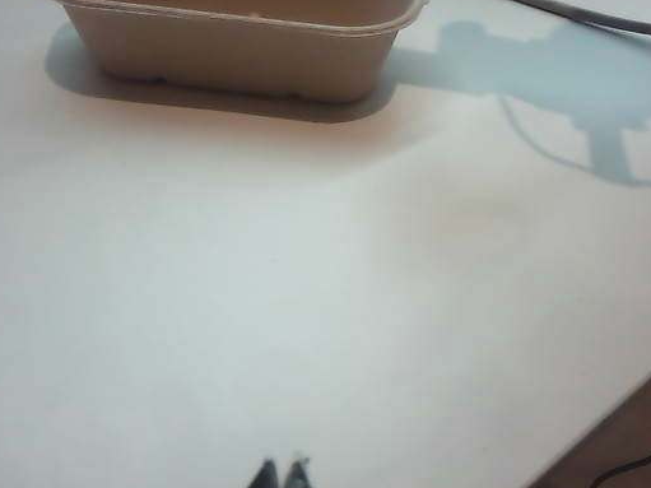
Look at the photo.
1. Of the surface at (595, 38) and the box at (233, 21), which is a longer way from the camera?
surface at (595, 38)
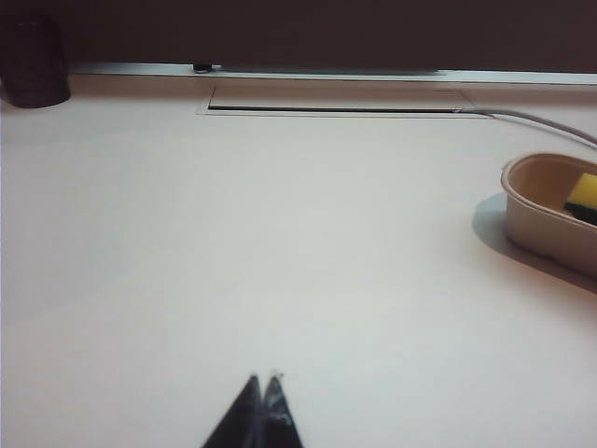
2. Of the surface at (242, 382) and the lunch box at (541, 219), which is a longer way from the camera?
lunch box at (541, 219)
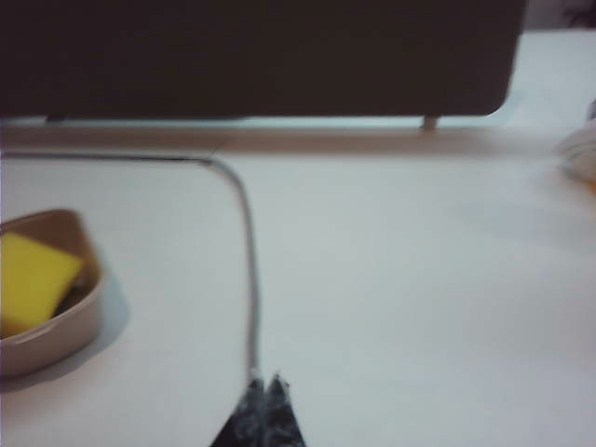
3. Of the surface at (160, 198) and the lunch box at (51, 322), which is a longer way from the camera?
surface at (160, 198)
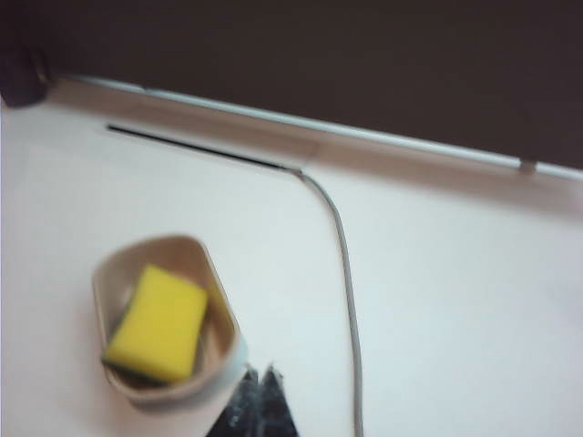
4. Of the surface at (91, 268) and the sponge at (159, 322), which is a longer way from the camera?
surface at (91, 268)
